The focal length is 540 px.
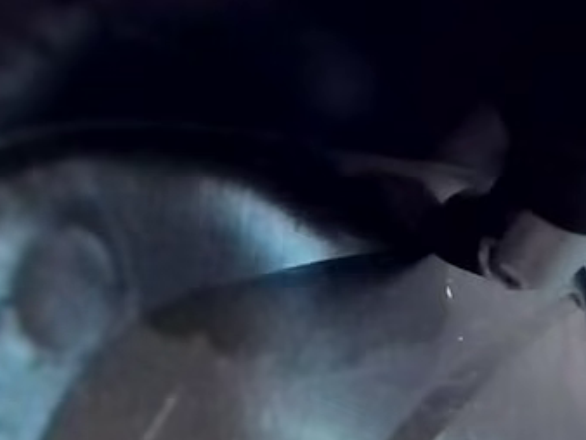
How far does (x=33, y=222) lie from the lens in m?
0.072

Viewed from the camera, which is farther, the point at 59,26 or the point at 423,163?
the point at 423,163

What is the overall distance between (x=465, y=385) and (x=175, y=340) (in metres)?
0.062

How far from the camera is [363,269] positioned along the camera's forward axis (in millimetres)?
99

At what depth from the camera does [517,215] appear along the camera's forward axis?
0.079 meters

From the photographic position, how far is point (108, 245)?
0.077 meters

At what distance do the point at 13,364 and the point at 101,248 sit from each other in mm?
18

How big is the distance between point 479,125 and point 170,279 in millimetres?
50

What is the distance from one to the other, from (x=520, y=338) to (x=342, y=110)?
2.98 inches

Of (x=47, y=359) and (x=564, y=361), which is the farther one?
(x=564, y=361)

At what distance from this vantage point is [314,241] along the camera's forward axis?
0.308 feet

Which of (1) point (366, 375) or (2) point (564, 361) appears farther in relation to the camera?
(2) point (564, 361)

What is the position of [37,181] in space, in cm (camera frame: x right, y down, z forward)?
(-3.3, -0.5, 7.3)

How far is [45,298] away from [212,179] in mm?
29

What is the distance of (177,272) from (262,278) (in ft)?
0.046

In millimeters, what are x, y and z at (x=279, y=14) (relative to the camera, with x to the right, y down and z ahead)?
(-1, -25, 73)

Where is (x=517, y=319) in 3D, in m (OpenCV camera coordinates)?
(0.053, 0.024, 0.125)

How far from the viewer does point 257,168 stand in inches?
3.51

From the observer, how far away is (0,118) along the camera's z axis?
70 millimetres

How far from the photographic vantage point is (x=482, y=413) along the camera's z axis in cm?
10.7

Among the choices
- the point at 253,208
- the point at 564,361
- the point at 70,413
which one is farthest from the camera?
the point at 564,361

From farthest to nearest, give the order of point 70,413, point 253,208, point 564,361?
point 564,361, point 253,208, point 70,413

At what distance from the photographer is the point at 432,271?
10.9 cm
